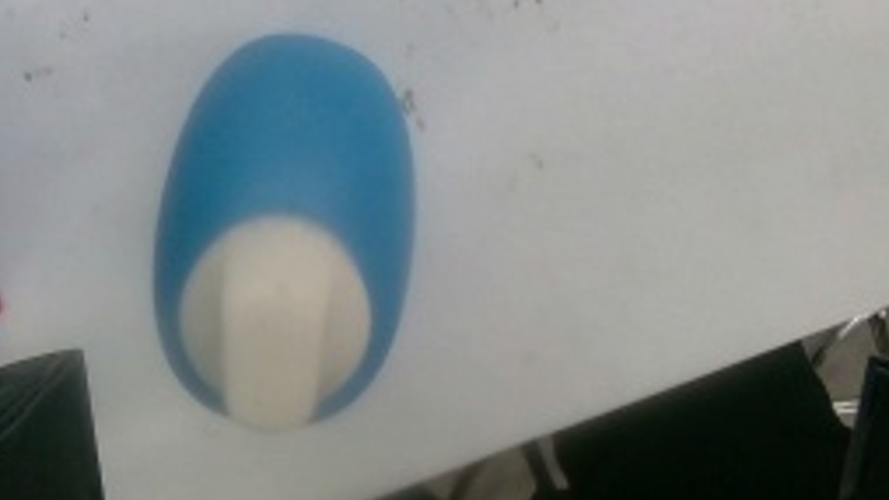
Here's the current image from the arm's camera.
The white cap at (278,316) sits 12.4 centimetres from the camera.
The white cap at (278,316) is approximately 3.3 centimetres in width.
